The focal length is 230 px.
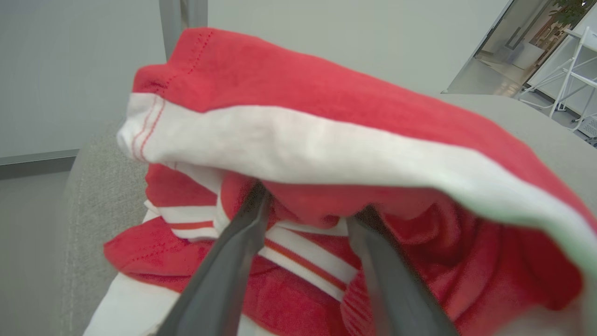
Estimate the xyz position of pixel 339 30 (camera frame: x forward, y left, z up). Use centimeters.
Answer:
(56.9, -10.4, 34.1)

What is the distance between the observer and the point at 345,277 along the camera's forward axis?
0.11m

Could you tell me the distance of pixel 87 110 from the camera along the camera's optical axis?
448 mm

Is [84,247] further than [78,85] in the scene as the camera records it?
No

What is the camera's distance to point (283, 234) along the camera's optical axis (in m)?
0.12

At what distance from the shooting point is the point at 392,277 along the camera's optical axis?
64 mm

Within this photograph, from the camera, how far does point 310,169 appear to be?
7.0 centimetres

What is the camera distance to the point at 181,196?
0.13 metres

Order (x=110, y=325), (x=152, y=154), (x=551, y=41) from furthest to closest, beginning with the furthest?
1. (x=551, y=41)
2. (x=110, y=325)
3. (x=152, y=154)

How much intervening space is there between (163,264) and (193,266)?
0.057 ft

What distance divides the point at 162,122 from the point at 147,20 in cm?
43.0

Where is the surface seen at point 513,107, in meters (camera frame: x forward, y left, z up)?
(0.557, -0.541, 0.148)

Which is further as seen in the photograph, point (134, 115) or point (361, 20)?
point (361, 20)

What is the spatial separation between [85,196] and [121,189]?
0.03 m

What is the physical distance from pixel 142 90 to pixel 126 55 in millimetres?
432

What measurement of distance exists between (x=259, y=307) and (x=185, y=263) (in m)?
0.04

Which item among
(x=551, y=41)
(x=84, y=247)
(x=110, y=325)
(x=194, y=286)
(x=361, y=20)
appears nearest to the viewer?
(x=194, y=286)

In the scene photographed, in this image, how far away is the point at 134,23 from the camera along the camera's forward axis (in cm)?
38.7

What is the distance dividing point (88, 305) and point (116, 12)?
451 millimetres

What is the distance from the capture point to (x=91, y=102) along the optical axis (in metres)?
0.44

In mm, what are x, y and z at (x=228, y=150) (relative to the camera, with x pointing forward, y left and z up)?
(81, 25, 6)

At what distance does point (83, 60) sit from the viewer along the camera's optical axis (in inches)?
15.30

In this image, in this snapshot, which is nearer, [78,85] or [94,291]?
[94,291]
